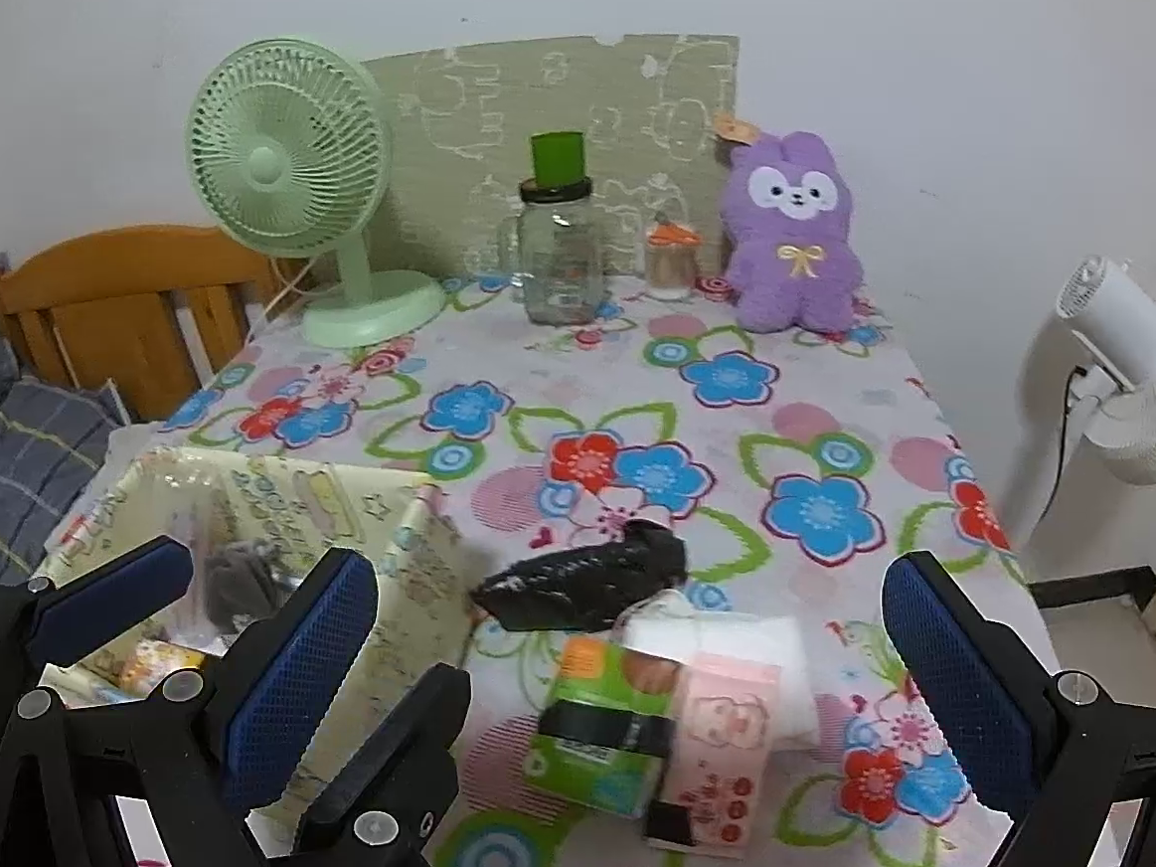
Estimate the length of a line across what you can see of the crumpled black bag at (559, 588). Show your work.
Real size ≈ 11.3 cm
Edges: (476, 606), (688, 561)
Apparent size = √((688 − 476)² + (606 − 561)²) = 217 px
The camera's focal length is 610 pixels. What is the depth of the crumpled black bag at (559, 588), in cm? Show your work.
Distance = focal length × real size / apparent size = 610 × 11.3 / 217 = 31.8 cm
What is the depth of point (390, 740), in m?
0.09
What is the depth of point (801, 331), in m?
0.59
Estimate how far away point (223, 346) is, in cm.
80.0
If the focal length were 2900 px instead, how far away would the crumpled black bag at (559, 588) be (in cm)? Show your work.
Distance = focal length × real size / apparent size = 2900 × 11.3 / 217 = 151.0 cm
